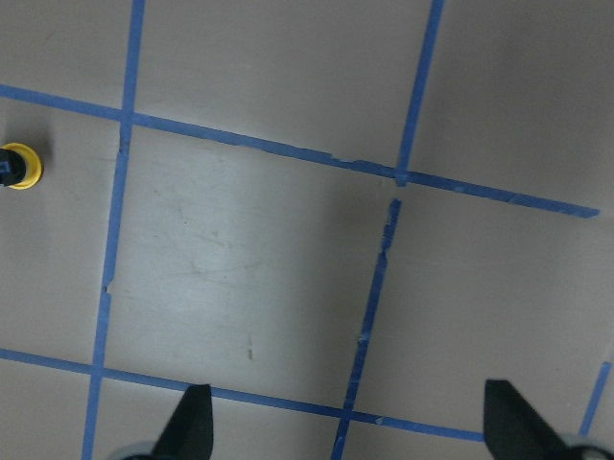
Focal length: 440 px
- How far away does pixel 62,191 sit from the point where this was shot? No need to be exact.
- It's 39cm away.
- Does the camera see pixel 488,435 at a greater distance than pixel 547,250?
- No
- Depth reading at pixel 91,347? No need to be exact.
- 41cm or so.
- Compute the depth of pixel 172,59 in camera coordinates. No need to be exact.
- Approximately 37cm.
